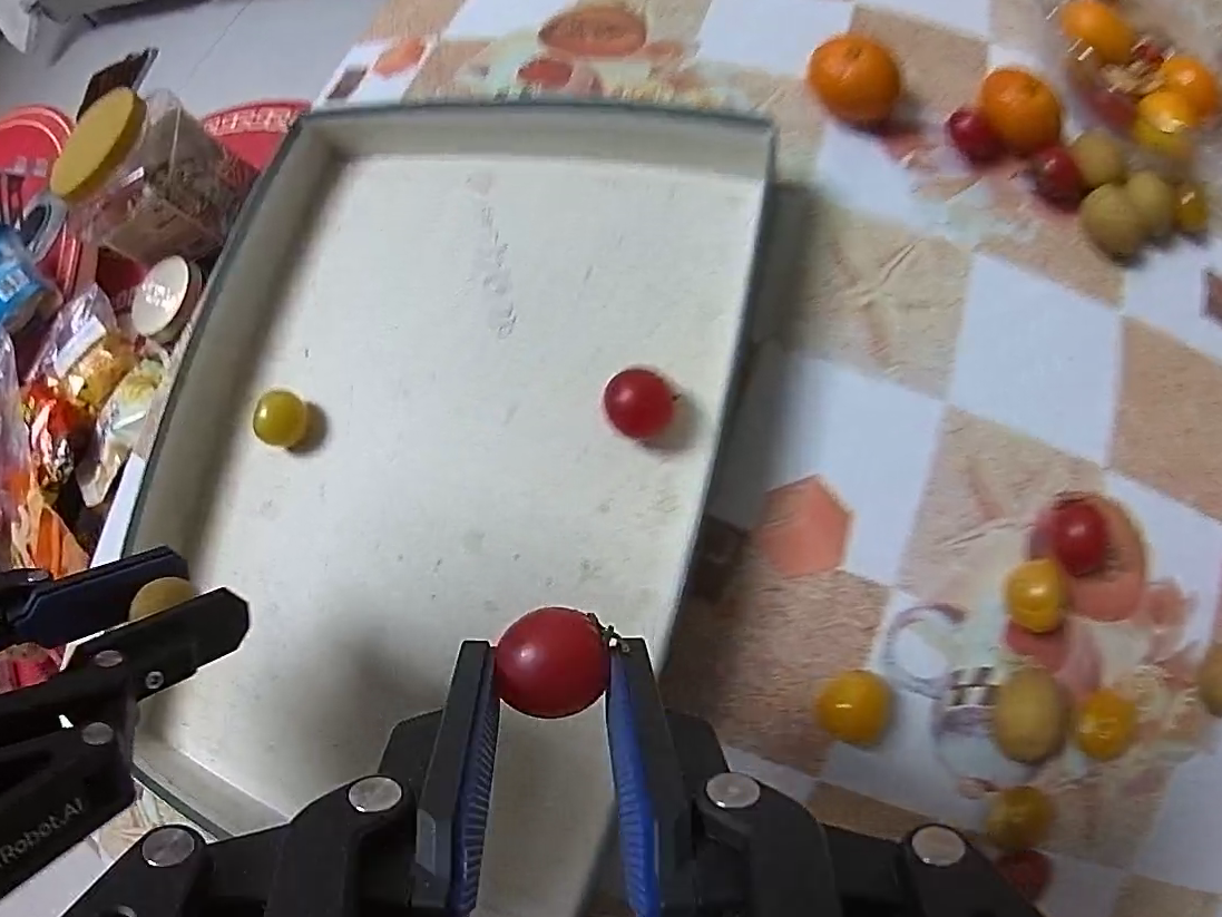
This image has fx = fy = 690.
1. open gripper how much for the red cherry tomato?
20 mm
2. distance from camera to the red cherry tomato?
115 mm
